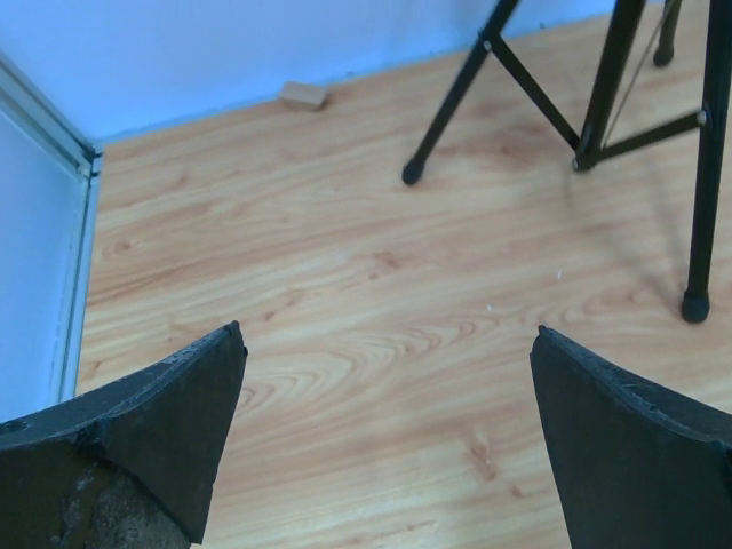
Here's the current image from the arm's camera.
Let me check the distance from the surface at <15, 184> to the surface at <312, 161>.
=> 29.1 centimeters
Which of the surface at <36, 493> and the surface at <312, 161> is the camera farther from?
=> The surface at <312, 161>
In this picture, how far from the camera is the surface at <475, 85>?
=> 51.9 centimeters
